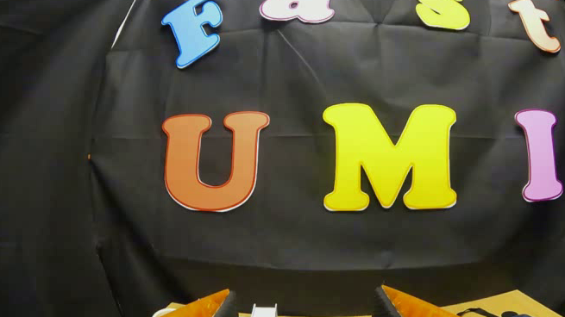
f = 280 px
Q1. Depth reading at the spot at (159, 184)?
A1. 65.1 cm.

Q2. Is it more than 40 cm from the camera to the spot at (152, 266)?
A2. Yes.

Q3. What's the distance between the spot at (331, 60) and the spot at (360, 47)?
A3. 8.8 cm.

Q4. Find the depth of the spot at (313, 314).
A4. 60.7 cm.

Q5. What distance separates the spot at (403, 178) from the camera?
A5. 58.8 cm.

